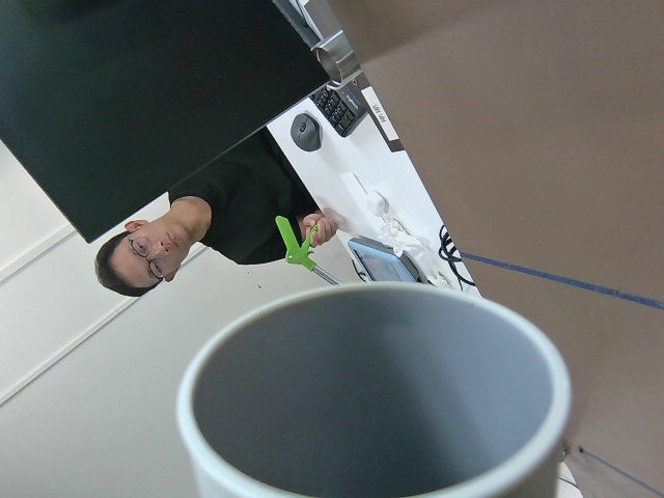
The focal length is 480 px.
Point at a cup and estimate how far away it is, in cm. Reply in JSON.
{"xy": [386, 389], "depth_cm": 15.9}
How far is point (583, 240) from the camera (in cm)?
45.9
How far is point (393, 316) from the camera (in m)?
0.152
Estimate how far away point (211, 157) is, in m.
0.499
